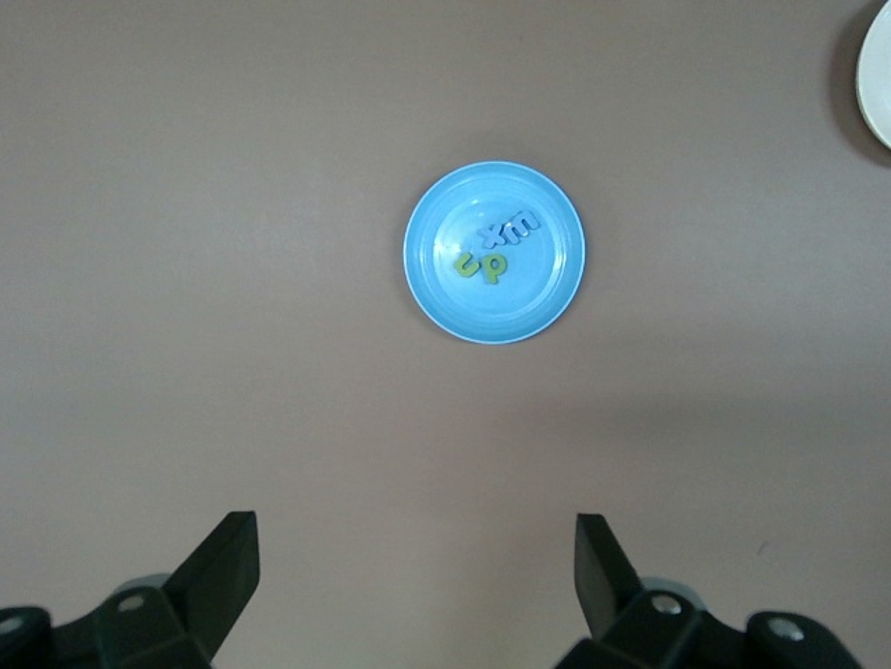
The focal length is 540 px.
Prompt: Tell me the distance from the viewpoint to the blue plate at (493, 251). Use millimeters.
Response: I'd estimate 611 millimeters.

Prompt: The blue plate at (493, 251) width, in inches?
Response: 7.8 inches, roughly.

